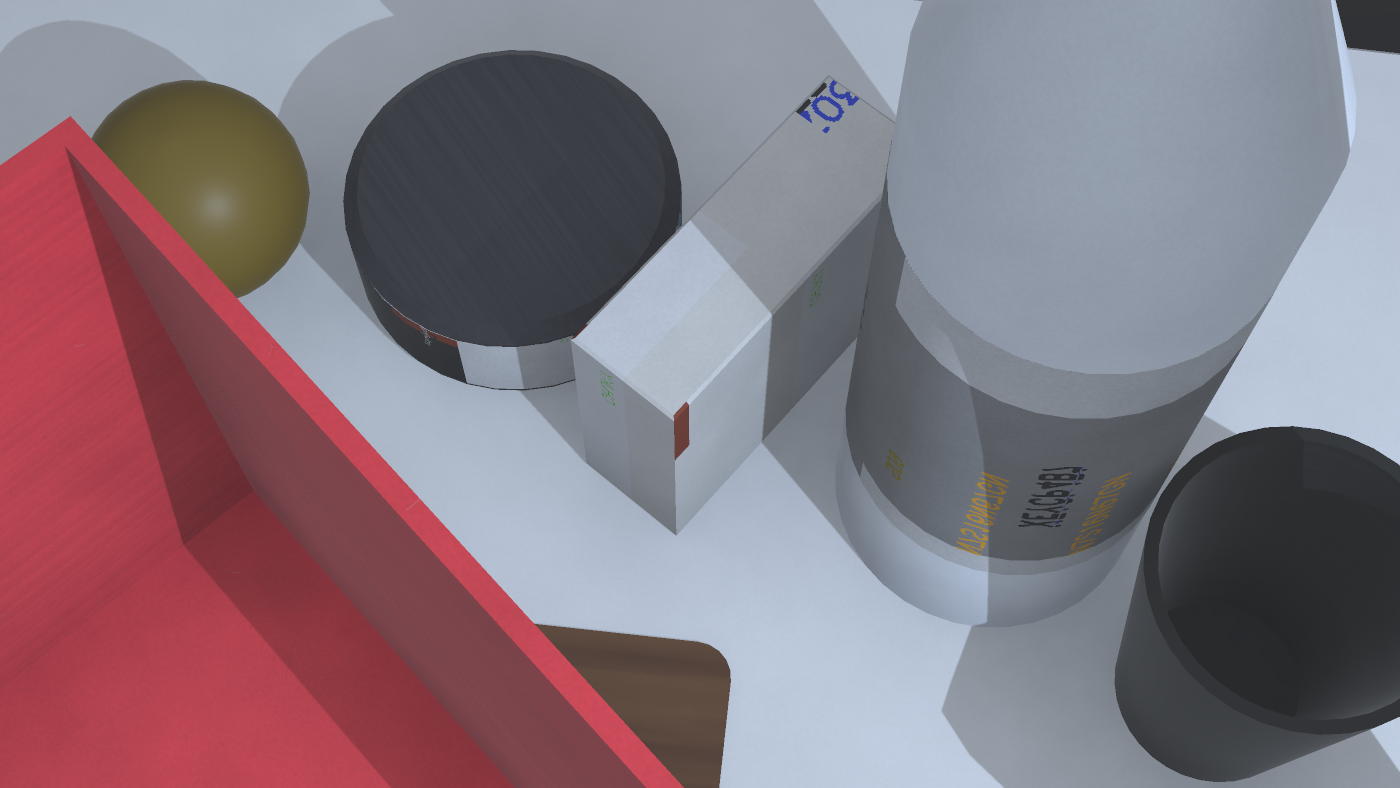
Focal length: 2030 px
Question: quick q: the spot at 714,630 under 30 centimetres from the cam?
Answer: no

Question: Looking at this photo, what's the depth of the box located at 736,310? Answer in a sentence.
Answer: The camera is 45.0 centimetres from the box located at 736,310.

Question: From the camera, how far is the ball located at 214,174? Tell me briefly.
Answer: Estimated at 48.8 centimetres.

Question: Distance of the cup located at 1265,605 from the lens? Tell me briefly.
Answer: Somewhere near 48.9 centimetres.

Question: Please compute the straight-line distance between the ball located at 214,174 and the box located at 736,310. Tell me briefly.
Answer: Around 13.5 centimetres, point to point.

Question: What is the distance between the camera and the can located at 507,211? Answer in a sentence.
Answer: The depth is 50.5 centimetres.

